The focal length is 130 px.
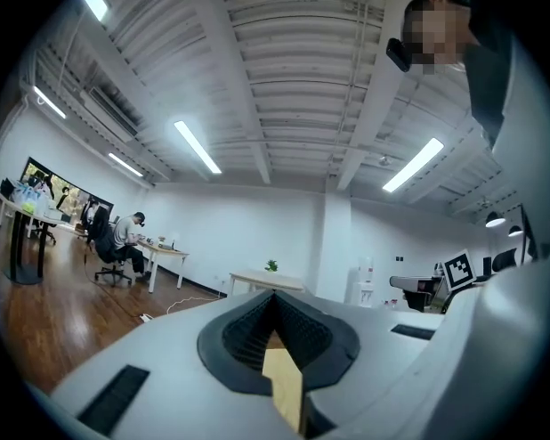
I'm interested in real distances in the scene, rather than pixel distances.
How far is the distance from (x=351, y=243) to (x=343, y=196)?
38.77 inches

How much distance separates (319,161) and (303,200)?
2.869 ft

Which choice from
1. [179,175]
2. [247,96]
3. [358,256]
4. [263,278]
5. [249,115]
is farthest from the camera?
[179,175]

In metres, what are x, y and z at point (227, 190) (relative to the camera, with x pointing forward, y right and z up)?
(3.182, -1.167, 0.732)

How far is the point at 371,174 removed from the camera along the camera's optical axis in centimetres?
239.2

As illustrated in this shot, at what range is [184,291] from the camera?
2126 millimetres

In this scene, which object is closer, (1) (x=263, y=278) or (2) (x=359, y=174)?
(1) (x=263, y=278)

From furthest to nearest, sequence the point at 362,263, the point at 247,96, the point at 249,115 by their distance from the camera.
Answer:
the point at 362,263 → the point at 249,115 → the point at 247,96

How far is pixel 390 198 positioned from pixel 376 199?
401mm

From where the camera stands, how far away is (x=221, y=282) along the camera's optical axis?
2.616 meters

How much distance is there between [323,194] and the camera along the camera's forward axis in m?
2.839

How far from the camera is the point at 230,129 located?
6.613 feet

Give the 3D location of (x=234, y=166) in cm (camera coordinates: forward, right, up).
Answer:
(306.3, -97.4, 129.7)

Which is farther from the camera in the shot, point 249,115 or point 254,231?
point 254,231

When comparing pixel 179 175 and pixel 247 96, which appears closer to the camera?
pixel 247 96

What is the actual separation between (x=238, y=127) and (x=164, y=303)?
9.722 ft

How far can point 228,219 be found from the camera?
297.2 centimetres

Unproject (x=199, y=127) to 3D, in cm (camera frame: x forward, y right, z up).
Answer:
(199.0, -136.0, 166.8)

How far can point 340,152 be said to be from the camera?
2.102 m

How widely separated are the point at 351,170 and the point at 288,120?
1297mm

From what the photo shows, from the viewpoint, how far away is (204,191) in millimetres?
3271

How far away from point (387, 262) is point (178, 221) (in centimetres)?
507.7

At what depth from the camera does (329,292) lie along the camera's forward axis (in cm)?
219.0
